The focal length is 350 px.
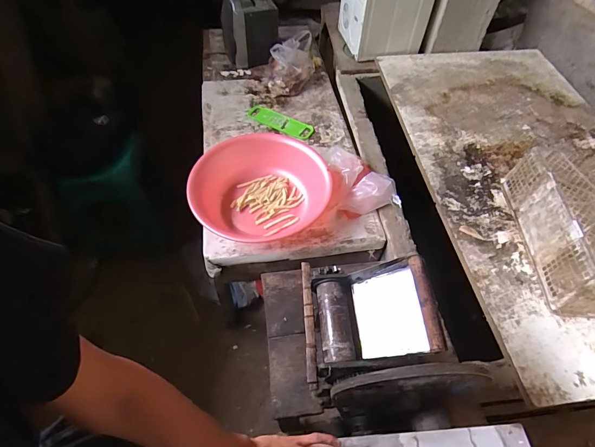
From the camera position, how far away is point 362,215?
1.099 meters

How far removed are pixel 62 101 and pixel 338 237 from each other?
112.8 centimetres

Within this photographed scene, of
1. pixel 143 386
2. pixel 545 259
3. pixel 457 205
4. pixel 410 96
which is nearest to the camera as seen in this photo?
pixel 143 386

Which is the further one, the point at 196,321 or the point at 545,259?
the point at 196,321

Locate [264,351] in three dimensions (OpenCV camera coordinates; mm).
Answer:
(-132, 518, 1429)

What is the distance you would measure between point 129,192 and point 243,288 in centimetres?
60.5

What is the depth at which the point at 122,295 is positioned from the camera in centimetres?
154.0

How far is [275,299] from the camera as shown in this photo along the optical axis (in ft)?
3.022

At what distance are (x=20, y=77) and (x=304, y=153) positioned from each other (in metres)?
1.057

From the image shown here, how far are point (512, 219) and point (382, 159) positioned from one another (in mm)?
446

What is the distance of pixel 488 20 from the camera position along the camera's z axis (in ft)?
5.033

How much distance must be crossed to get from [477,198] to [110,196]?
53.95 inches

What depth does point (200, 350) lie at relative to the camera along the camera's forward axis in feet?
4.741

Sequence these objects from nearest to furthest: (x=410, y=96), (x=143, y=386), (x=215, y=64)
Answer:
1. (x=143, y=386)
2. (x=410, y=96)
3. (x=215, y=64)

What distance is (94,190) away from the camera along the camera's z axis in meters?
1.430

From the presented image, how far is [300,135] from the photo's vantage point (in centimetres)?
130.6

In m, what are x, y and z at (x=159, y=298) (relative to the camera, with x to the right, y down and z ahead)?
(-0.598, 0.322, 1.529)

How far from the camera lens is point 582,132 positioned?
1.310 m

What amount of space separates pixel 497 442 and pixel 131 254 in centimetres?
148.2

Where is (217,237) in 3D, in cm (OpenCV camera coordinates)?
(-23.2, 4.2, 102.9)

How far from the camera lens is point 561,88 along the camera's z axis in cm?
147.4

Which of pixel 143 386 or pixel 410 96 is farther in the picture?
pixel 410 96

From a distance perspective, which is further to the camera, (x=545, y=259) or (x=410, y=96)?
(x=410, y=96)
